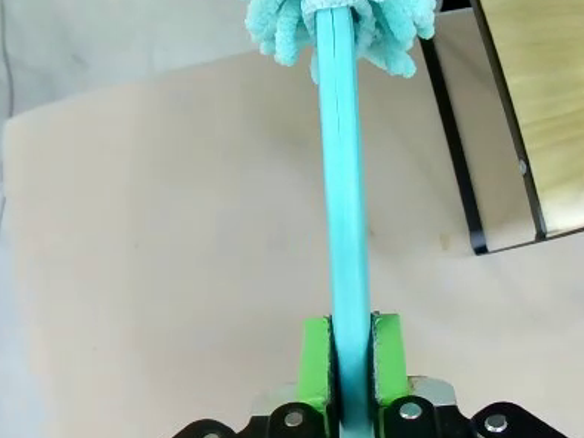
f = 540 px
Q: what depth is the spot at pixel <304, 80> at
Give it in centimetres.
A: approx. 43.4 centimetres
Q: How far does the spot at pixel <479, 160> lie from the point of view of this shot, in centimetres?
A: approx. 40.9 centimetres
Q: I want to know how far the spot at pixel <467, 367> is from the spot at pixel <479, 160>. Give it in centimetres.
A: approx. 16.4 centimetres
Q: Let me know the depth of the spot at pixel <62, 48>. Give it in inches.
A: approx. 58.9 inches
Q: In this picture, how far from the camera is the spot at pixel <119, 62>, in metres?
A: approx. 1.461 metres
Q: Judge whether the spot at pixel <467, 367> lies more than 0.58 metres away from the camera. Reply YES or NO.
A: NO
